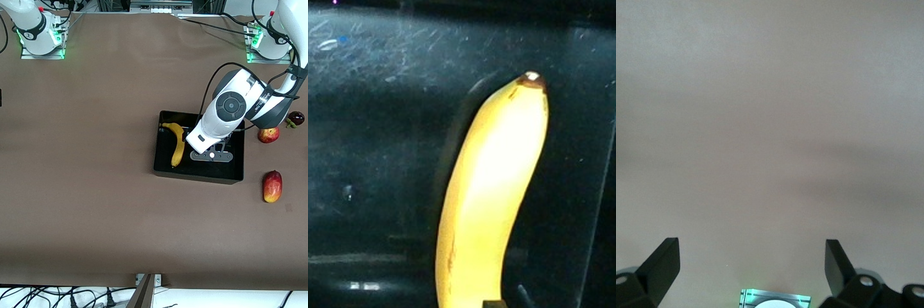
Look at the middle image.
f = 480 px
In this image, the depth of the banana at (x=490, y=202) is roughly 9.8 inches.
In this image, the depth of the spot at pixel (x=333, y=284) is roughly 11.1 inches.
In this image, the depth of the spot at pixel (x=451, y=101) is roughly 10.5 inches.
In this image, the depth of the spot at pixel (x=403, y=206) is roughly 11.0 inches.
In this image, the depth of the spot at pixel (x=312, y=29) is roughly 9.4 inches.
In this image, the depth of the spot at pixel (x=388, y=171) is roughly 10.7 inches.
